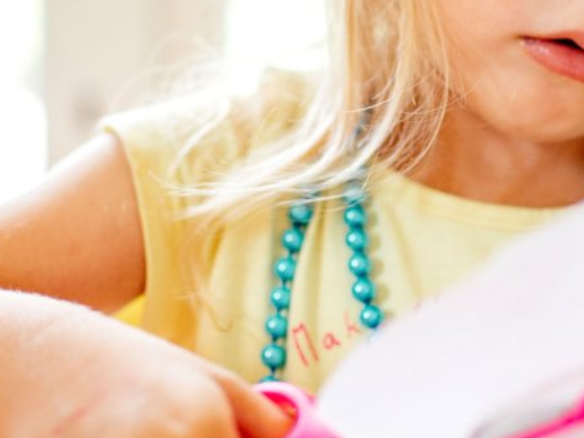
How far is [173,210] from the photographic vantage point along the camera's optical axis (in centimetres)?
62

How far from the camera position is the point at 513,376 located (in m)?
0.31

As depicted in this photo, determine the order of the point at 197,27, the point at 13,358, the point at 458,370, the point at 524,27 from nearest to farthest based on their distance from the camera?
1. the point at 458,370
2. the point at 13,358
3. the point at 524,27
4. the point at 197,27

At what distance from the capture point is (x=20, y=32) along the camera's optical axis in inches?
52.2

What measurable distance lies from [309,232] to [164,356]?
10.4 inches

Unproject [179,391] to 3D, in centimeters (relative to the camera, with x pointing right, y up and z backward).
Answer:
(-3, -5, -38)

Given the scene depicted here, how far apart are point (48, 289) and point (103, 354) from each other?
0.62ft

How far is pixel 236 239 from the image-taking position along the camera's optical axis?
645mm

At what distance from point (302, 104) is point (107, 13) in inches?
20.5

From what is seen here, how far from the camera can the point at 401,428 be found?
0.32m

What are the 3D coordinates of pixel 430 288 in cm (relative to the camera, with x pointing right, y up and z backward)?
(7, -3, -64)

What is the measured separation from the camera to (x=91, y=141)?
64cm

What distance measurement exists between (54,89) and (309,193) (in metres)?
0.59

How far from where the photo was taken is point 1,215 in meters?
0.58

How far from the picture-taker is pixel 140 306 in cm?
64

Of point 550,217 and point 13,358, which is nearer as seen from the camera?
point 13,358

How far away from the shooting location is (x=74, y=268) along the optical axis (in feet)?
1.96

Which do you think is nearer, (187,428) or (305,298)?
(187,428)

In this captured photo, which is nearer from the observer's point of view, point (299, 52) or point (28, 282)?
point (28, 282)

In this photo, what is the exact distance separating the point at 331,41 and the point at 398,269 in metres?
0.12

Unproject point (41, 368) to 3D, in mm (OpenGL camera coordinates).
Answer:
(-75, -45, -416)

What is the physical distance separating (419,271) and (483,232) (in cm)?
4

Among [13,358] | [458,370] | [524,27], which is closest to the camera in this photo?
[458,370]
